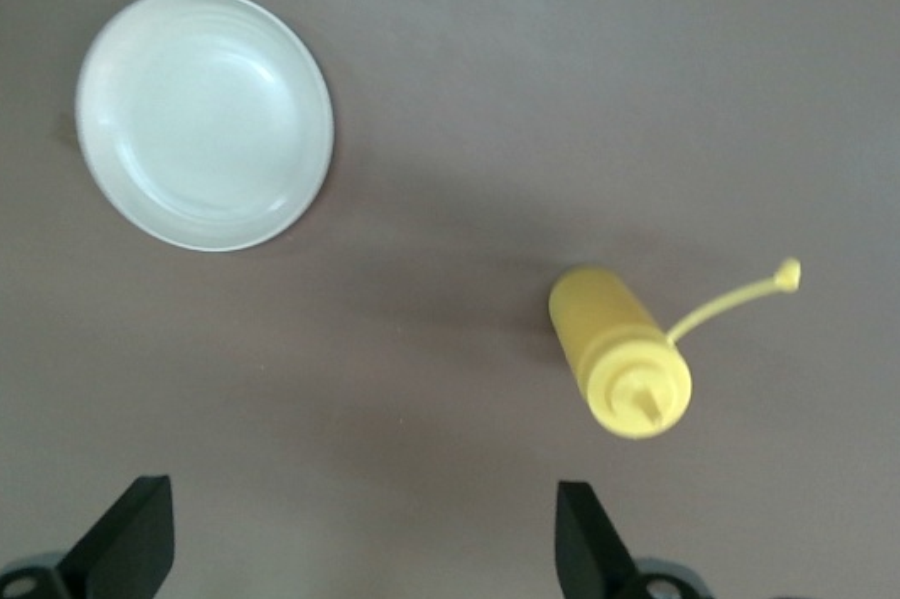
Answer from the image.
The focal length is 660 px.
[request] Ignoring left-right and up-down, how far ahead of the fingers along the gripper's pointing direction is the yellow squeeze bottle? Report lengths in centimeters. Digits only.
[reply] 20.8
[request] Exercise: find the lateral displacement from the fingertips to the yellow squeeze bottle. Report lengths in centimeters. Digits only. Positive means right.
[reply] +13.9
